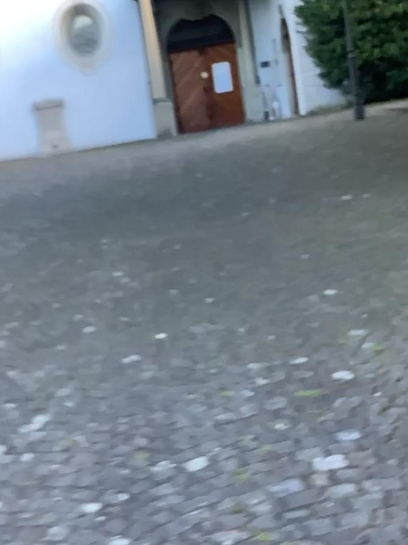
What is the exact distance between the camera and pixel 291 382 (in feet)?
14.0

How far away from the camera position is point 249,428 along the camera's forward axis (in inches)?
150

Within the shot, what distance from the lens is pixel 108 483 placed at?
3463 millimetres

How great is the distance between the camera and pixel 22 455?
3837 mm

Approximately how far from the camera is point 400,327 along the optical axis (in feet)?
15.7

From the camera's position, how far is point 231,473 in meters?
3.40
